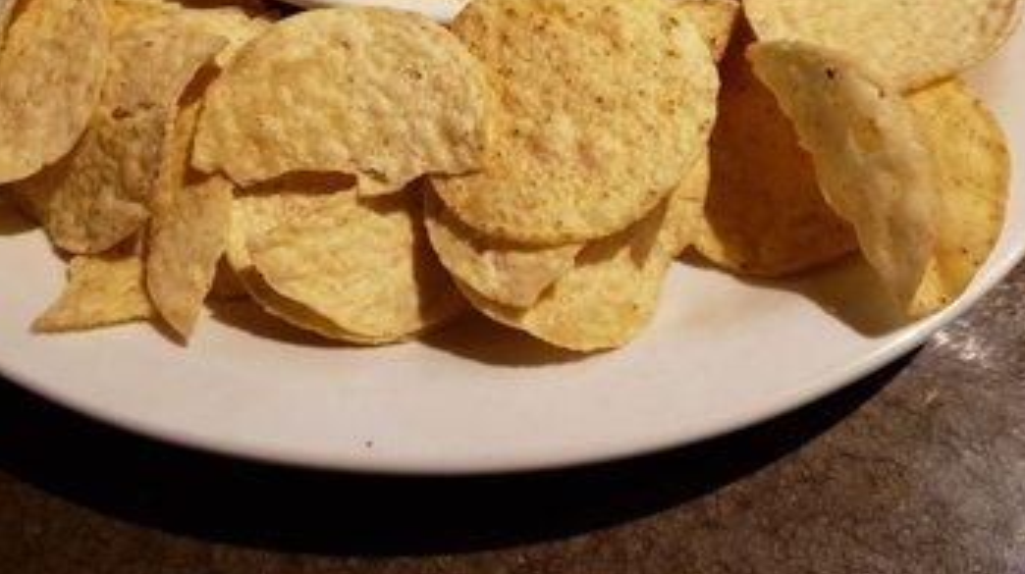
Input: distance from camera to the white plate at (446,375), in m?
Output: Roughly 0.460 meters from the viewpoint.
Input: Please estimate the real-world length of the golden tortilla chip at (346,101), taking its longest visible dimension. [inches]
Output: around 2.4 inches
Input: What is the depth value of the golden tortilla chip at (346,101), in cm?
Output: Around 47.6 centimeters.
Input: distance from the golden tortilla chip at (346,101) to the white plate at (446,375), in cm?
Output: Roughly 6.3 centimeters in a straight line.
